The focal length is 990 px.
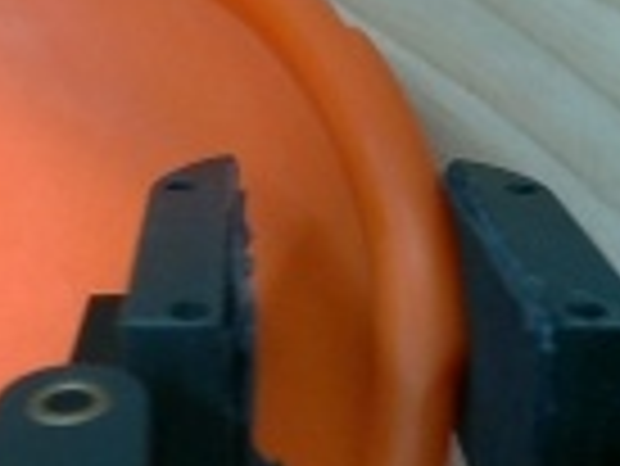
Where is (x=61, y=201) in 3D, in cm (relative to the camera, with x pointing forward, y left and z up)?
(11.5, 2.9, 0.4)

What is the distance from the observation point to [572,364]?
71 mm

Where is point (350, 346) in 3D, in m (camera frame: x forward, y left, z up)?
(0.097, -0.004, -0.011)

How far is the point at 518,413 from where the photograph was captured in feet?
0.253

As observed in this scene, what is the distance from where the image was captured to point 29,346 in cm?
10.6

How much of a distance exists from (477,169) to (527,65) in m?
0.053

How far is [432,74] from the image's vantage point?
0.144 metres

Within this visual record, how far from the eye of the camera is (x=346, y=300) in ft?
0.324

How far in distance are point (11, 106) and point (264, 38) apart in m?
0.035

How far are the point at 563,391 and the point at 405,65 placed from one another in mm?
82

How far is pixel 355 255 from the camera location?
100mm

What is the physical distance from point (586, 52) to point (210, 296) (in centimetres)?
9.1

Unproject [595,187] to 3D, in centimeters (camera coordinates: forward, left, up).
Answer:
(13.6, -3.9, 0.6)

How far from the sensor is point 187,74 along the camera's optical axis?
0.117m

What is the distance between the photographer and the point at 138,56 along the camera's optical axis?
0.396 feet

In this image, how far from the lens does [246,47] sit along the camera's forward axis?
0.116 m
